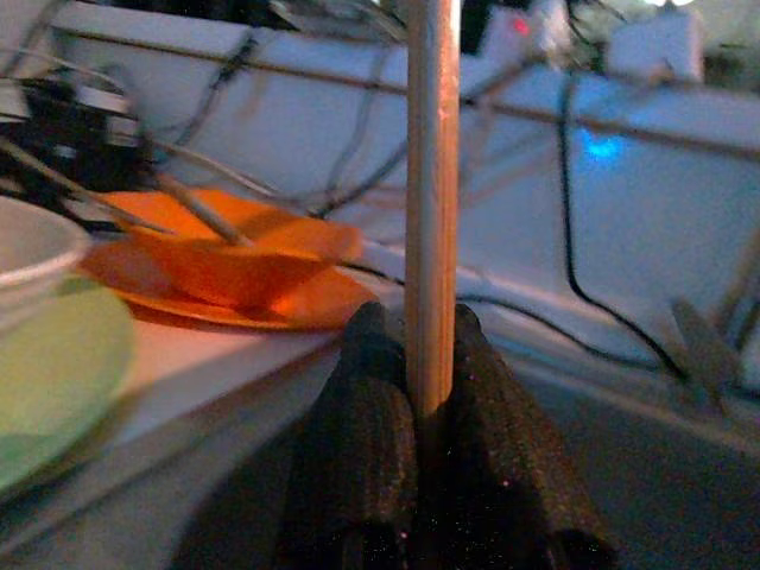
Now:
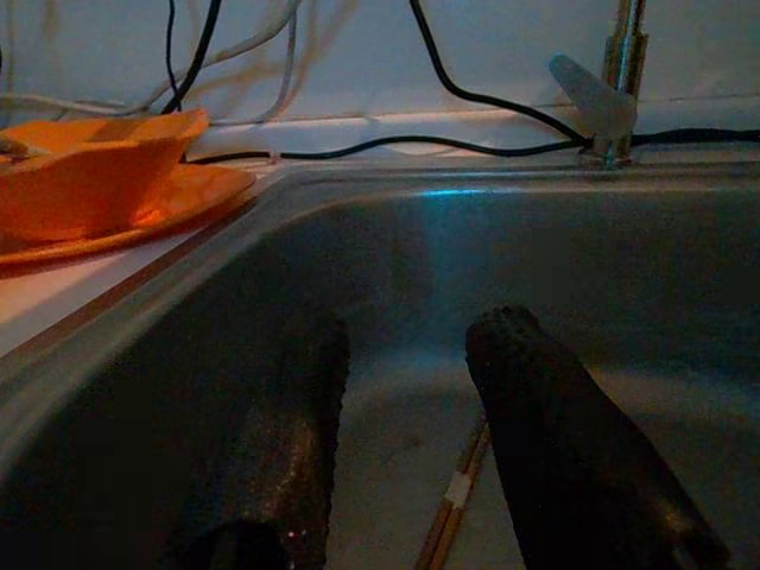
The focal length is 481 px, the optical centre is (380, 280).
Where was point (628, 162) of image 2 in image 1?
[720, 408]
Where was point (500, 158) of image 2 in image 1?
[593, 356]
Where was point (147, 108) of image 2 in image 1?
[298, 201]
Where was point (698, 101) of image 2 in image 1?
out of view
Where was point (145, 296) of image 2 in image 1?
[278, 390]
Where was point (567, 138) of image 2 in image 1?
[660, 361]
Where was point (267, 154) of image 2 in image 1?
[383, 275]
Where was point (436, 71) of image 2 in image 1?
[557, 261]
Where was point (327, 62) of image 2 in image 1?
[463, 219]
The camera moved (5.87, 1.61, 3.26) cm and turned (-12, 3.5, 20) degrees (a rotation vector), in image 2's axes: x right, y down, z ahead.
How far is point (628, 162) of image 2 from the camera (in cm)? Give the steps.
In image 1: (720, 408)
Lens distortion: small
Without the rotation = (720, 408) rotated by (12, -3.5, -20) degrees = (681, 192)
Shift in x = 681 - 628 = 53 px
Pixels from centre = 681 - 380 = 301 px
Depth = (focal length × move right - pixels from centre × move ahead) / shift = (481 × 5.87 - 301 × 3.26) / 53 = (2823.47 - 981.26) / 53 = 1842.21 / 53 = 34.8 cm
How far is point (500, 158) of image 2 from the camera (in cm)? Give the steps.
In image 1: (593, 356)
Lens distortion: small
Without the rotation = (593, 356) rotated by (12, -3.5, -20) degrees = (556, 185)
Shift in x = 556 - 500 = 56 px
Pixels from centre = 556 - 380 = 176 px
Depth = (focal length × move right - pixels from centre × move ahead) / shift = (481 × 5.87 - 176 × 3.26) / 56 = (2823.47 - 573.76) / 56 = 2249.71 / 56 = 40.2 cm
